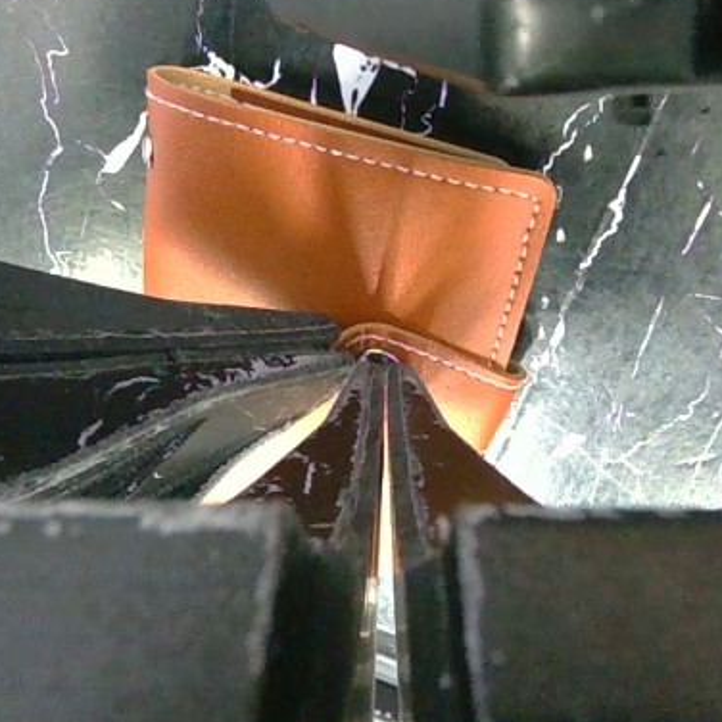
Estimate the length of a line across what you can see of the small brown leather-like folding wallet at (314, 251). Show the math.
Physical size ≈ 7.8 cm
Edges: (146, 201), (521, 314)
Size in the image = √((521 − 146)² + (314 − 201)²) = 392 px
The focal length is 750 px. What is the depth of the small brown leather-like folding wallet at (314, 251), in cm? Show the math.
Distance = focal length × physical size / size in the image = 750 × 7.8 / 392 = 14.9 cm
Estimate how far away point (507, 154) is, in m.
0.140
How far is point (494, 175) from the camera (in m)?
0.133
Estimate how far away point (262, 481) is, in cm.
8.9
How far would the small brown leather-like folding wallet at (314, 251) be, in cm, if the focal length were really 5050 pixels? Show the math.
Distance = focal length × physical size / size in the image = 5050 × 7.8 / 392 = 100.5 cm
